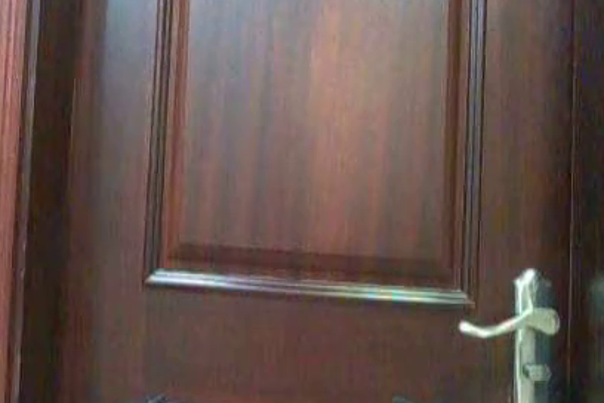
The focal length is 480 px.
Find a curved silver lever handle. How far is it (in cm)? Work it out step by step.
Location: (544, 319)
Opposite edges: (459, 326), (558, 321)
Size in pixels = √((558 − 459)² + (326 − 321)²) = 99 px
Actual size ≈ 11.8 cm
Distance = focal length × actual size ÷ size in pixels = 480 × 11.8 ÷ 99 = 57.2 cm
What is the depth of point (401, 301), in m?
0.65
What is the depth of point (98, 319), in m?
0.68
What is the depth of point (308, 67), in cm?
67.3
